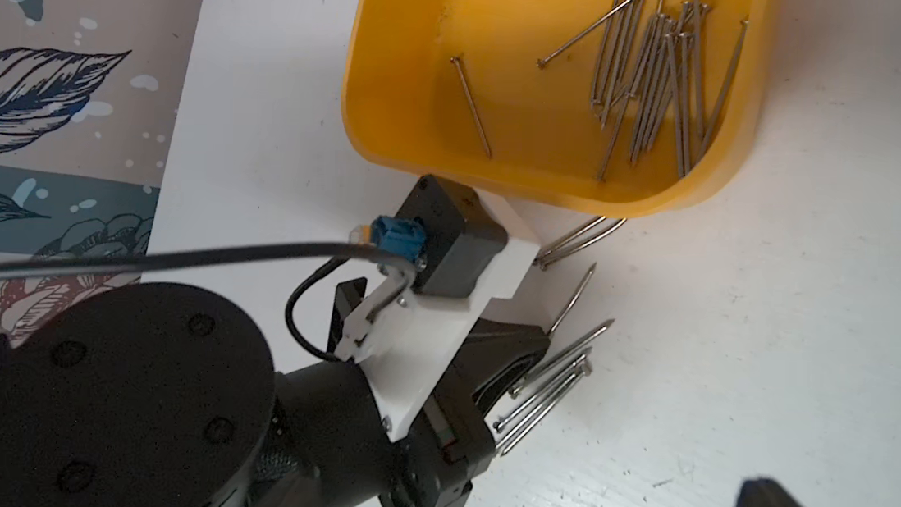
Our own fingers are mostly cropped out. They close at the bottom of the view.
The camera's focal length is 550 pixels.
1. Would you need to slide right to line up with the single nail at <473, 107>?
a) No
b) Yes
a)
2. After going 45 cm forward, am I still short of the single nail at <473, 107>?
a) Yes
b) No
b)
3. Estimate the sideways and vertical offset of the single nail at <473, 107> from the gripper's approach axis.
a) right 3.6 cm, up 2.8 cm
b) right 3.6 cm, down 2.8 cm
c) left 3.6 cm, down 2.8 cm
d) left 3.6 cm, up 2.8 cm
c)
